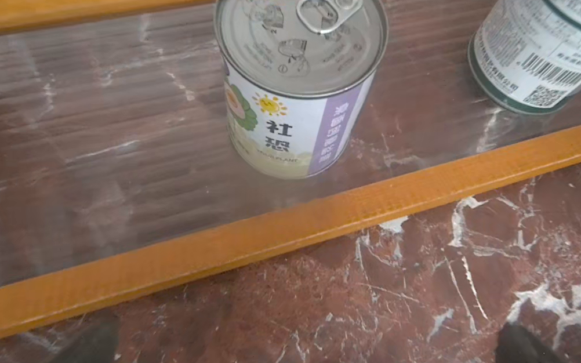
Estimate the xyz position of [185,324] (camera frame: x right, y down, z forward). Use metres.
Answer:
(-0.053, 0.067, 0.213)

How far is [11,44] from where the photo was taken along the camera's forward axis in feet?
0.830

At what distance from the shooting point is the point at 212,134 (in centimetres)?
24.5

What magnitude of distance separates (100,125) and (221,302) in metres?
0.124

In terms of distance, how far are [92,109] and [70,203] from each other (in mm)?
57

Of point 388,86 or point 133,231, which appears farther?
point 388,86

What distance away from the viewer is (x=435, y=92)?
26.5 cm

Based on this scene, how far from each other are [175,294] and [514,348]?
0.552 feet

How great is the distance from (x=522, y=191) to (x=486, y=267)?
0.056m

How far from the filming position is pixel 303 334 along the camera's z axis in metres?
0.216

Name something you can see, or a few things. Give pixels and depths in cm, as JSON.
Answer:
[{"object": "purple can", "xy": [300, 73], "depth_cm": 15.3}]

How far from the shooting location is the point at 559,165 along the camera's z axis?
0.234m

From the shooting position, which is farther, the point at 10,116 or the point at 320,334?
the point at 10,116

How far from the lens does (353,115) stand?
18.5cm

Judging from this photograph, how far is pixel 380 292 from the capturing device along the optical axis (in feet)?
0.737

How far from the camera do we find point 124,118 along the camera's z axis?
0.244 meters

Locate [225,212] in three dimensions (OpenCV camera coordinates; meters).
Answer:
(-0.037, 0.015, 0.229)

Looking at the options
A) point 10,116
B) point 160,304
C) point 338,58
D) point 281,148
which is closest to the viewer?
point 338,58
